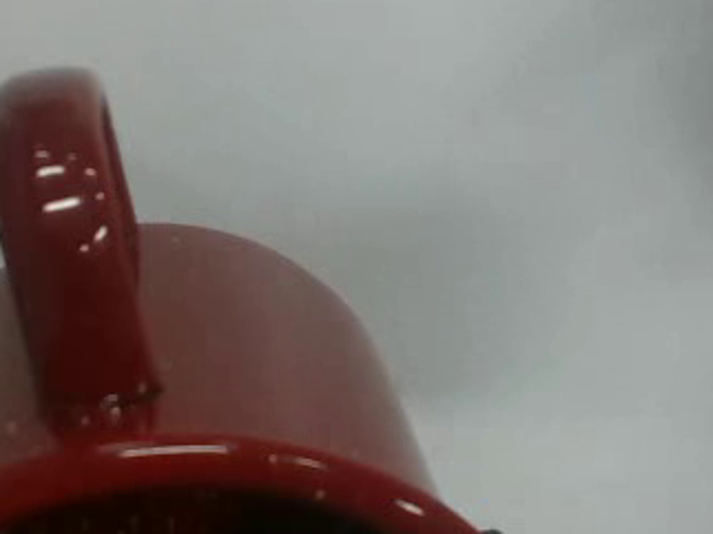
Operator: does the camera sit more than 20 centimetres from the spot at (457, 118)
Yes or no?
Robot: Yes
Operator: I need to know: is the spot at (583, 306) over 50 centimetres from the camera? Yes or no?
Robot: No
Operator: What's the range from the camera to the spot at (705, 54)? Use centimetres.
Robot: 24.5 centimetres
Operator: Is the spot at (658, 422) less than 40 centimetres away from where the picture was taken? Yes or no?
Robot: Yes
Operator: What's the camera's distance to the spot at (691, 271)? Use centimetres.
Robot: 25.1 centimetres
